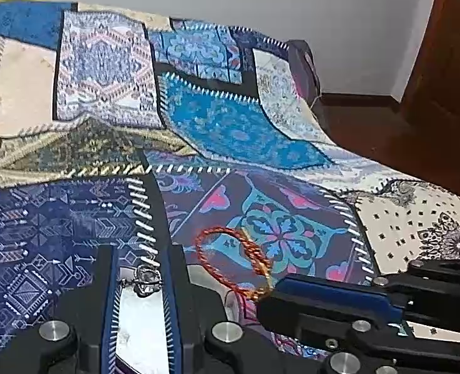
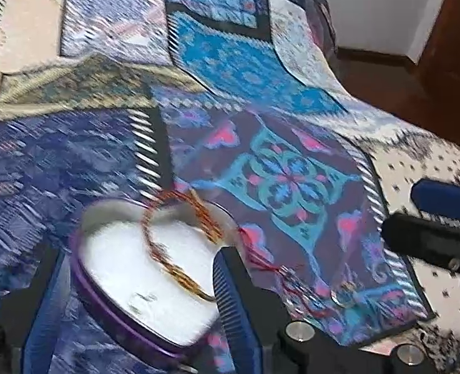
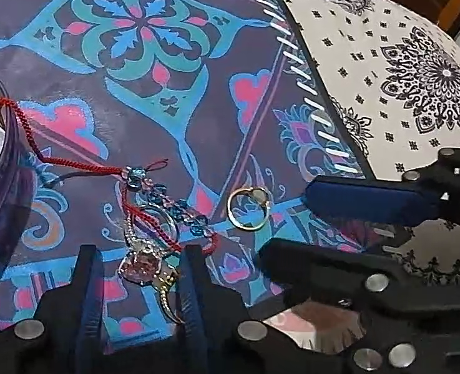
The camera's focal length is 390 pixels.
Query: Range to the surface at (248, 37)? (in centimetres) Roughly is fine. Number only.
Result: 20
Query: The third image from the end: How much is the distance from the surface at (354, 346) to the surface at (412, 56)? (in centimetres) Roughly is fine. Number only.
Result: 234
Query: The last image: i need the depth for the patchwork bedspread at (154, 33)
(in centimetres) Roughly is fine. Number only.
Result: 17
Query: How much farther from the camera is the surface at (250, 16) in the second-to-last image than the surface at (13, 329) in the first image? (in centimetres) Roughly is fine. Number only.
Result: 49
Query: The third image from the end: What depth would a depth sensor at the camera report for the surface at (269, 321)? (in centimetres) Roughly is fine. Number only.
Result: 15
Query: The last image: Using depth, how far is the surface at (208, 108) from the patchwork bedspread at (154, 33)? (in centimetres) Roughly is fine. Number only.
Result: 4
